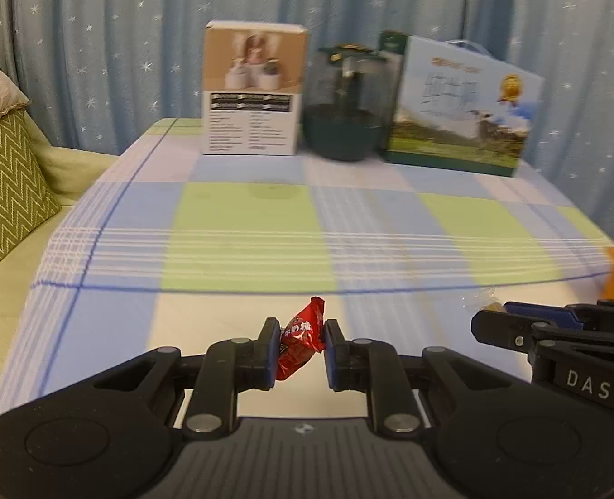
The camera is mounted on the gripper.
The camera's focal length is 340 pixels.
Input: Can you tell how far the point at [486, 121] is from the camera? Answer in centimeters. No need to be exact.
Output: Roughly 47 centimeters.
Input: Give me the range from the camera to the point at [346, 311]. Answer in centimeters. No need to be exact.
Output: That's 26 centimeters.
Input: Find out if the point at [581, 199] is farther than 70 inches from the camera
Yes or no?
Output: No.
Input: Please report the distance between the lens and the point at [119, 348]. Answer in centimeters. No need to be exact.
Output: That's 21 centimeters.
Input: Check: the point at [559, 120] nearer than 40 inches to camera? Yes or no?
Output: Yes.
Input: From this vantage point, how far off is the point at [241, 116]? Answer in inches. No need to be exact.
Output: About 17 inches.
